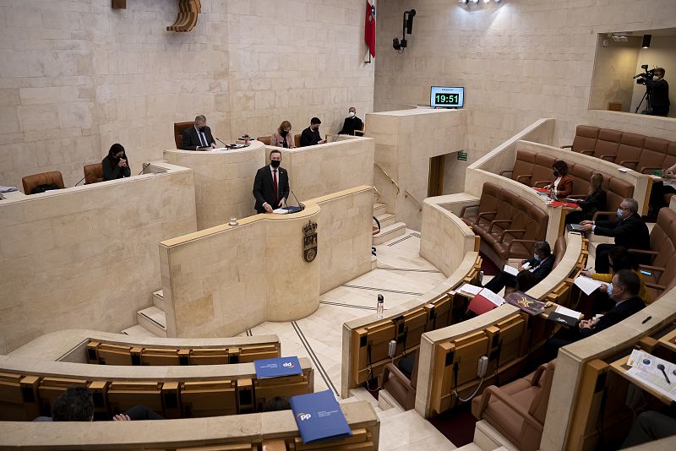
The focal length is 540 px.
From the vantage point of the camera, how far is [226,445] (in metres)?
3.02

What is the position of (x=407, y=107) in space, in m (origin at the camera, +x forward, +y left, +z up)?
(16.38, -2.12, 3.58)

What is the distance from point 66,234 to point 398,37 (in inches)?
486

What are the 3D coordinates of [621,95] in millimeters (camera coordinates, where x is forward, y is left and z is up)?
(12977, -6817, 3119)

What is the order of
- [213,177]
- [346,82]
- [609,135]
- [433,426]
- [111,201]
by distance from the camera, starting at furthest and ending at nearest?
1. [346,82]
2. [609,135]
3. [213,177]
4. [111,201]
5. [433,426]

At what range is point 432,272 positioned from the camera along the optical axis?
31.6 ft

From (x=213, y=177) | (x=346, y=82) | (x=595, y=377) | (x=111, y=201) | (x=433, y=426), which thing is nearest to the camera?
(x=595, y=377)

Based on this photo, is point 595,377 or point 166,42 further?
point 166,42

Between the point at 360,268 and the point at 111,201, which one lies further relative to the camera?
the point at 360,268

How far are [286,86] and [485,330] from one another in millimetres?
9239

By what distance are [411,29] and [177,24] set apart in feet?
26.6

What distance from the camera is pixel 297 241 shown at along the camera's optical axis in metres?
7.70

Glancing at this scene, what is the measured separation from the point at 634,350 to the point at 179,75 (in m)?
9.26

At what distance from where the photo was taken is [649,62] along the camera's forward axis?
13.1m

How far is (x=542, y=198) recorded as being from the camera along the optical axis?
865 centimetres

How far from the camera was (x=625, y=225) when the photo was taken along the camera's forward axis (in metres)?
6.59

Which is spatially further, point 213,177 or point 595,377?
point 213,177

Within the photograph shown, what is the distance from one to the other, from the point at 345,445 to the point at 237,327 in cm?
457

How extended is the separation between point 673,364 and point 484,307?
2.22 meters

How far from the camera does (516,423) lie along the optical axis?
12.5 ft

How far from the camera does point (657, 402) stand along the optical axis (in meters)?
3.72

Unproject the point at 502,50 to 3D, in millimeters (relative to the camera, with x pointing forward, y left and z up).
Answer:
(14008, -4266, 4551)

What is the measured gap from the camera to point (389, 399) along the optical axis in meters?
4.92
